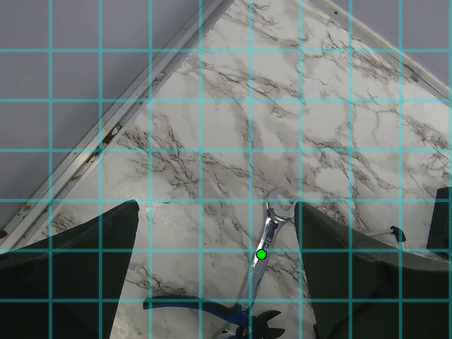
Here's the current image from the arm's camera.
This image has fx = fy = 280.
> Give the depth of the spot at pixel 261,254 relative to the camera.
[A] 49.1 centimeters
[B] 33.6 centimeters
B
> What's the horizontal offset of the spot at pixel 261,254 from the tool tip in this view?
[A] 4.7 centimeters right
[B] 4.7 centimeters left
A
